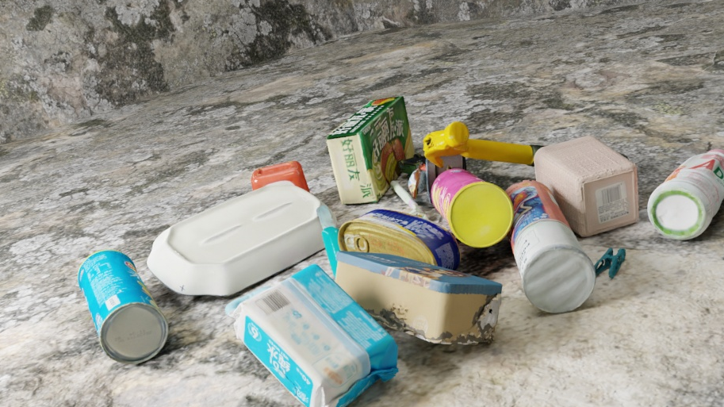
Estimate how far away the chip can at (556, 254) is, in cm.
79.4
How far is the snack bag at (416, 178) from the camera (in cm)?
108.0
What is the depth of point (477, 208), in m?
0.846
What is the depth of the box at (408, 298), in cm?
71.4
